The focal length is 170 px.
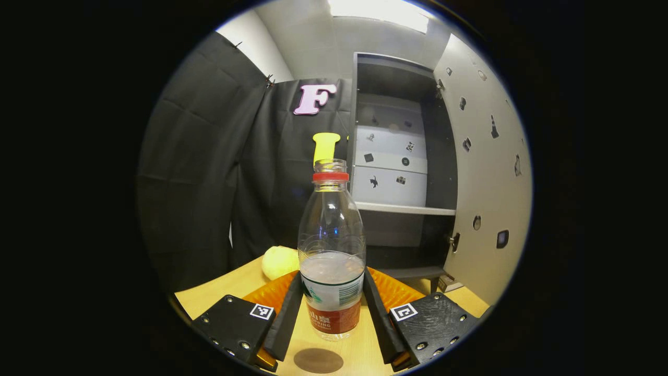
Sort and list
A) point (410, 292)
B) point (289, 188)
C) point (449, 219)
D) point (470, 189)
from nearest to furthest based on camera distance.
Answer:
point (410, 292), point (470, 189), point (449, 219), point (289, 188)

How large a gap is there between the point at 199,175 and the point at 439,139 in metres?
1.254

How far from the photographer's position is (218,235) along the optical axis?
2.900 ft

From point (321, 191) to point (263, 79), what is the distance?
5.460 feet

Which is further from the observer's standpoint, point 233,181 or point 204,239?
point 233,181

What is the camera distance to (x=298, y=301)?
107 mm

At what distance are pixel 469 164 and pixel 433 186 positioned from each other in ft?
0.903

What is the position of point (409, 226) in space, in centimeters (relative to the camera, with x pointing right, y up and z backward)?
(34.5, -18.3, -66.7)

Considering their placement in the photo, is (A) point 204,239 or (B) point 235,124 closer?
(A) point 204,239

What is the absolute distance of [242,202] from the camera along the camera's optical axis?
3.312 ft

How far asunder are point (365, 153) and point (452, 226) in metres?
0.504

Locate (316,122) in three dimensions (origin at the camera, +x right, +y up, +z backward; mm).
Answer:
(-105, 506, -1003)

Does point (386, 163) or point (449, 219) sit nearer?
point (449, 219)

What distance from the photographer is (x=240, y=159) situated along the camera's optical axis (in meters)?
1.051

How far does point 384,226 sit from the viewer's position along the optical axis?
0.676m

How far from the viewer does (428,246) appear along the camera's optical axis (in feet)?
1.786

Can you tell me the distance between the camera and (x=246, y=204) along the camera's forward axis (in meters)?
1.003

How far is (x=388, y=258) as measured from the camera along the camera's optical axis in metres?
0.500

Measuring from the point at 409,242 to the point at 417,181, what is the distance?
1.041 ft

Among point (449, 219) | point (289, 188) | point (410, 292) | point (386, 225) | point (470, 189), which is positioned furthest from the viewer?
point (289, 188)

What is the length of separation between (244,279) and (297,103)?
126.2 cm

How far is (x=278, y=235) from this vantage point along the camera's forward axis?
951mm

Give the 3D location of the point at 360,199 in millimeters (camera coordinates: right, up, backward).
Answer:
(123, -44, -721)
